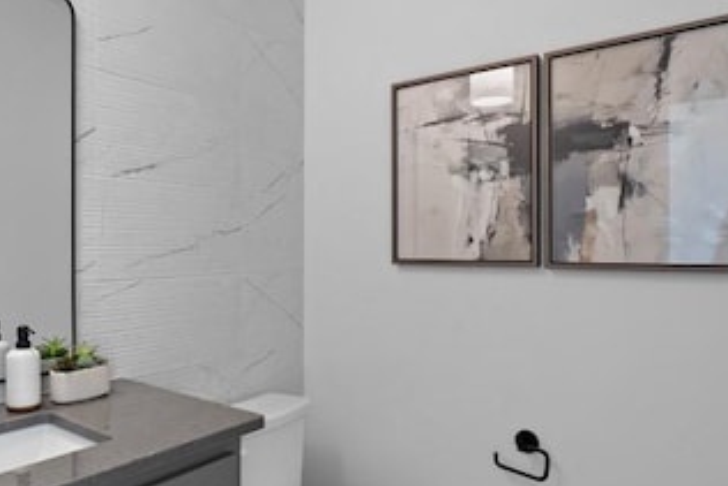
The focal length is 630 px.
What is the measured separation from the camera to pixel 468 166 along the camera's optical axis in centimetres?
205

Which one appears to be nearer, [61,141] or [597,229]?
[61,141]

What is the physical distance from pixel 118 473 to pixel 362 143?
1.51 meters

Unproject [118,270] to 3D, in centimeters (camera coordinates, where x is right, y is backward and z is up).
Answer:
(-69, -166, -8)

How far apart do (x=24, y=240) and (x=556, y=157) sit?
1.46 metres

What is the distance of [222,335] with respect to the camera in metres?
2.00

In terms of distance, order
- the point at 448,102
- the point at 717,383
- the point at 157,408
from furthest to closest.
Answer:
the point at 448,102
the point at 717,383
the point at 157,408

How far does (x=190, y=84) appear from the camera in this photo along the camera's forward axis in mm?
1890

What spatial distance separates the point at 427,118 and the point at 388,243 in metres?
0.43

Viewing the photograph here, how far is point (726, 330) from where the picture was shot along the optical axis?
1.68 m

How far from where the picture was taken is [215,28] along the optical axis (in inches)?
78.3

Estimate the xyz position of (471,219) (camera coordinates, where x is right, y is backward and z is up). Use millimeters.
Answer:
(314, -2035, 71)

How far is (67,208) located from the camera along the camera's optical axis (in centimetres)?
152

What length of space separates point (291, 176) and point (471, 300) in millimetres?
791

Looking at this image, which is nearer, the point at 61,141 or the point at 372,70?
the point at 61,141

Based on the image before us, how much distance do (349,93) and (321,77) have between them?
144 mm

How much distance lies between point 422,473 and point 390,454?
0.12 meters

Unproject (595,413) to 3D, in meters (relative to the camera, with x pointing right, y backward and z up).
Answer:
(0.62, -1.85, -0.47)

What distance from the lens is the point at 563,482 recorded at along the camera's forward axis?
1.90 meters

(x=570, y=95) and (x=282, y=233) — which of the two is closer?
(x=570, y=95)

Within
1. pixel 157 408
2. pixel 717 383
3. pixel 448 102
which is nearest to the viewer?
pixel 157 408

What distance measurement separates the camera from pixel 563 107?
188cm

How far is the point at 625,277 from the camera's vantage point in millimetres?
1809
